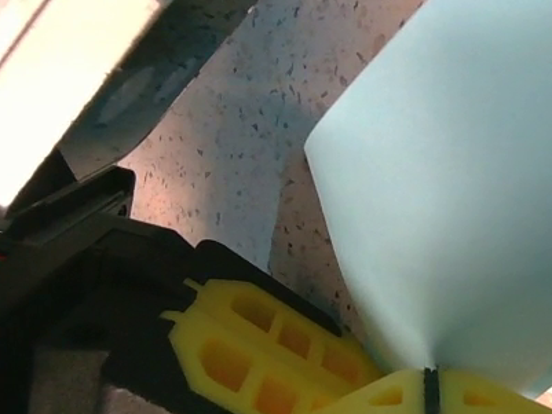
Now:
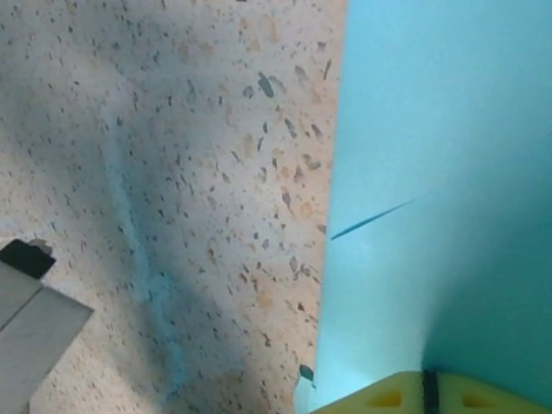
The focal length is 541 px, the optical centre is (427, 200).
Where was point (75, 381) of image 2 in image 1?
hidden
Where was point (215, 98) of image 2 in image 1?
[350, 3]
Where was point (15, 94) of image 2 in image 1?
hidden
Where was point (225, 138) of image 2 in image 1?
[352, 41]
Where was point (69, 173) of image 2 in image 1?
hidden
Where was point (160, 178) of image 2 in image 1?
[264, 91]
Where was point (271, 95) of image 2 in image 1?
out of view
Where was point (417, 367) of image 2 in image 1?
moved
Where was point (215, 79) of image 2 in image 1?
out of view
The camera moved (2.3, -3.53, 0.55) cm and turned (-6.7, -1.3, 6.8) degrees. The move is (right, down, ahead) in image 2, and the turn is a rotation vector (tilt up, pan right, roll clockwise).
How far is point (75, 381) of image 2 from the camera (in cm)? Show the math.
Same point in image 1: hidden, so can't triangulate
Depth by eye ≈ 24.9 cm
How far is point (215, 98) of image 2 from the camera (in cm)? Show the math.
Same point in image 1: (350, 3)
Lens distortion: small
Without the rotation = (350, 3) rotated by (6.7, 1.3, -6.8) degrees = (331, -61)
Disparity in y = -61 - 98 = -159 px
Pixels from centre = -61 - 200 = -261 px
Depth = (focal length × move down - pixels from centre × move ahead) / disparity = (541 × (-3.53) - (-261) × 0.55) / (-159) = (-1909.73 - (-143.55)) / (-159) = -1766.18 / (-159) = 11.1 cm
